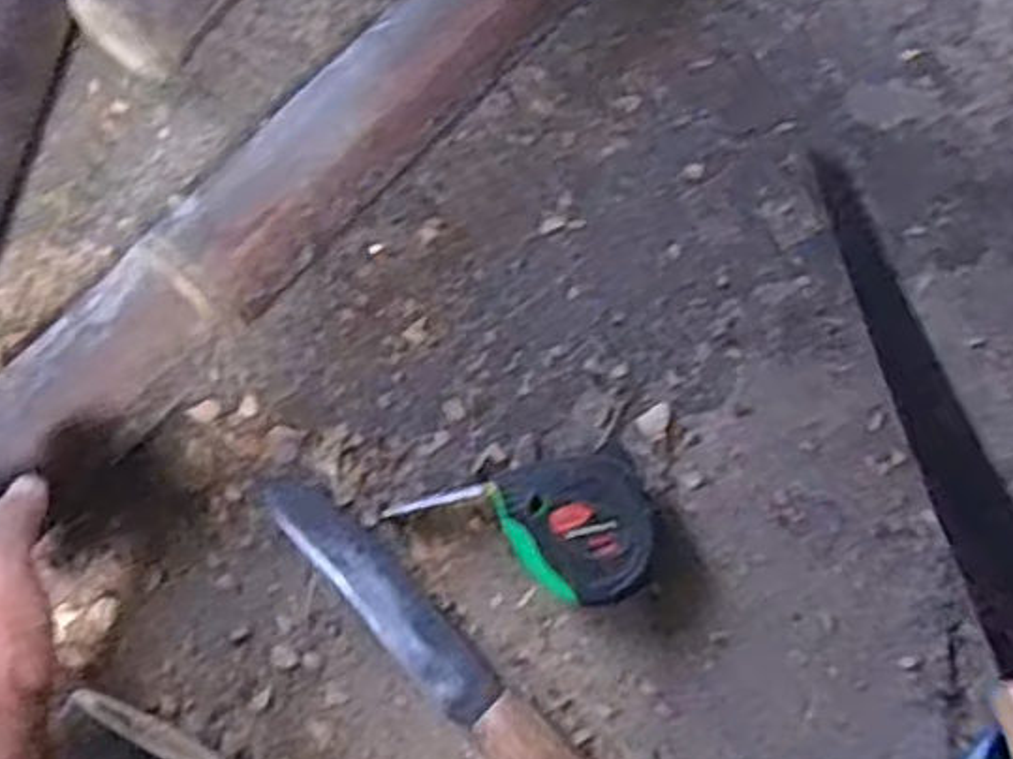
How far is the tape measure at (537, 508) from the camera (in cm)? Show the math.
Edge pixels: (382, 519), (621, 455)
Physical size: about 13.3 cm
Size in the image = sqrt((621 - 382)^2 + (519 - 455)^2) = 247 px
Focal length: about 1080 px
Distance = focal length * physical size / size in the image = 1080 * 13.3 / 247 = 58.2 cm
